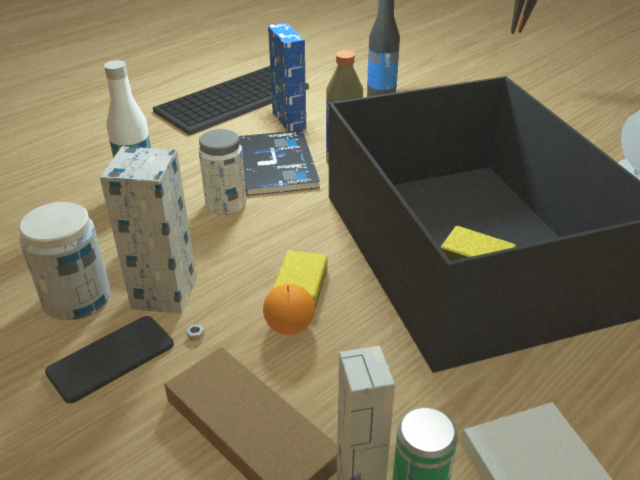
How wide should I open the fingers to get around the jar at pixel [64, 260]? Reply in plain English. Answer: Roughly 0.086 meters.
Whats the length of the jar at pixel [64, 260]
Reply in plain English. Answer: around 0.153 meters
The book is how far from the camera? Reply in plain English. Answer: I'd say 1.185 meters.
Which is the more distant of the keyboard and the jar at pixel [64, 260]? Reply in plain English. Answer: The farther one is the keyboard.
